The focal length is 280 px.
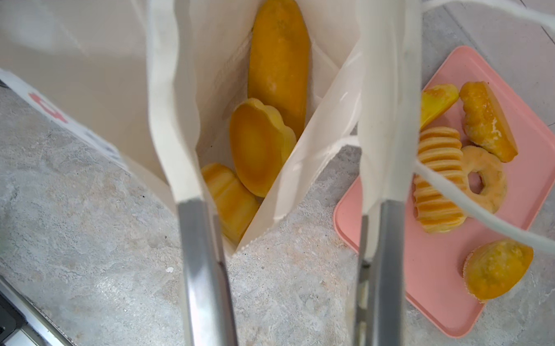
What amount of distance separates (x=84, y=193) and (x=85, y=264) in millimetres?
81

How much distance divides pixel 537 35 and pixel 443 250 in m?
0.347

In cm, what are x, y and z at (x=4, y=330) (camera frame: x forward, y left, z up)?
(31.7, 30.4, -16.6)

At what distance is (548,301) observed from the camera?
39.7 cm

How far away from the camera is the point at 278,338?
1.131 feet

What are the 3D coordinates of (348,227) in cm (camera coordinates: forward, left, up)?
(38.6, -10.4, -7.5)

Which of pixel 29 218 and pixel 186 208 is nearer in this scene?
pixel 186 208

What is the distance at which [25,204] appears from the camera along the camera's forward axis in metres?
0.356

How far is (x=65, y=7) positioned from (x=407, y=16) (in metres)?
0.134

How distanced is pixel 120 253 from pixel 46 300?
0.091m

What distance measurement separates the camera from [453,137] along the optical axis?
387 millimetres

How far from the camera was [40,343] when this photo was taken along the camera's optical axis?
0.321 metres

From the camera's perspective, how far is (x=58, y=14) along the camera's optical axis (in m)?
0.132

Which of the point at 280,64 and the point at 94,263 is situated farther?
the point at 94,263

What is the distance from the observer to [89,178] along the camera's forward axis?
1.214ft

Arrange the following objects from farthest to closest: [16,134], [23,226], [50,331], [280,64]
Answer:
[16,134] → [23,226] → [50,331] → [280,64]

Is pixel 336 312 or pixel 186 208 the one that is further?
pixel 336 312

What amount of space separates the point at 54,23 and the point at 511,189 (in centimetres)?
57.1

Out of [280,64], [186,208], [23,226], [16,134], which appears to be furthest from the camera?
[16,134]

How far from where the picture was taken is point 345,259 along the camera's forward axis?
37.8cm

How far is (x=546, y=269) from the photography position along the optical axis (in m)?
0.410

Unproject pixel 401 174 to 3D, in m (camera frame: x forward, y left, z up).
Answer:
(0.065, -0.030, -0.001)

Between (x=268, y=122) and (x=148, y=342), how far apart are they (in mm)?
289
